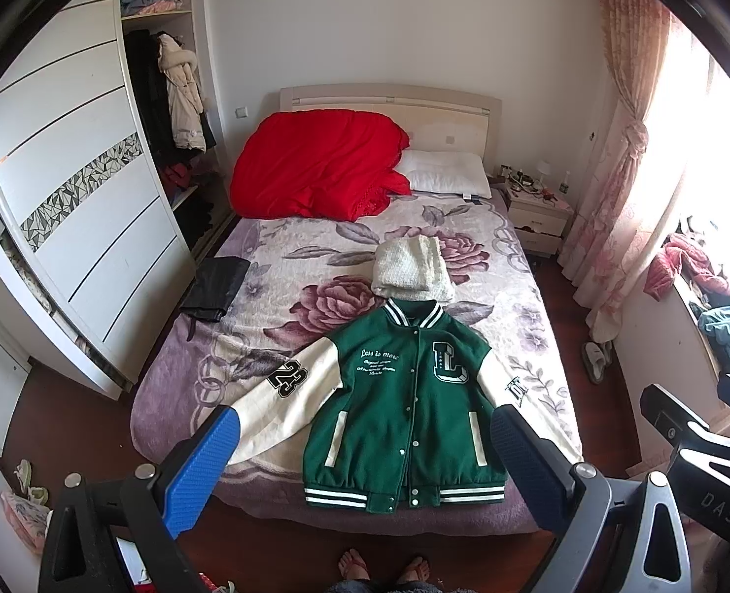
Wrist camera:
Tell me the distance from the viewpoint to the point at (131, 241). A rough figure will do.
1.17m
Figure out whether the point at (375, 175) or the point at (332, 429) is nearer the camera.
The point at (332, 429)
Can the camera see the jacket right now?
Yes
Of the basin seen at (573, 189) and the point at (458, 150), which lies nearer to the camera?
Can't see any basin
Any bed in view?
Yes
